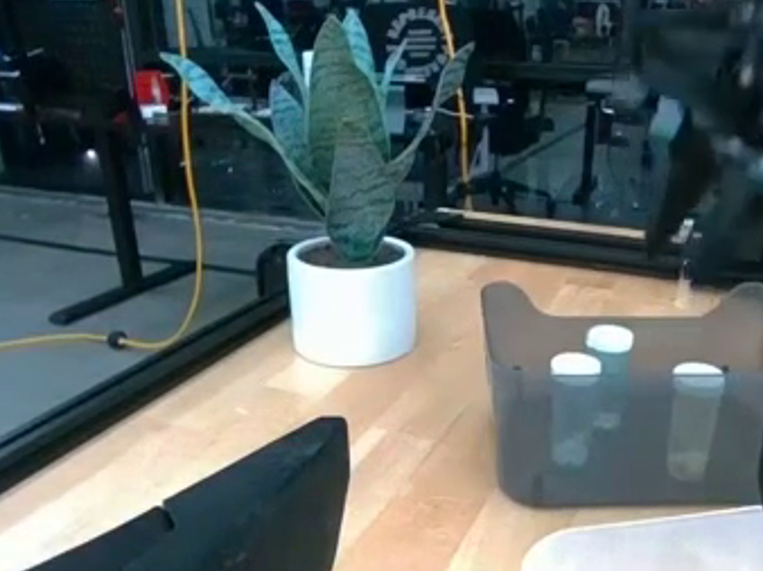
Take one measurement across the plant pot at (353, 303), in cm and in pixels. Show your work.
Physical size ~ 9.2 cm
Edges: (292, 302), (414, 302)
Size in pixels = 414 - 292 = 122 px
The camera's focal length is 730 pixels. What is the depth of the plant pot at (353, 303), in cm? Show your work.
Depth = focal length * physical size / size in pixels = 730 * 9.2 / 122 = 55.0 cm
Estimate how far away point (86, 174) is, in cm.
370.8
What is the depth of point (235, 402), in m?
0.492
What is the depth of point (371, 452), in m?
0.438
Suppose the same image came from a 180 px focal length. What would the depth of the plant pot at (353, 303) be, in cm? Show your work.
Depth = focal length * physical size / size in pixels = 180 * 9.2 / 122 = 13.6 cm
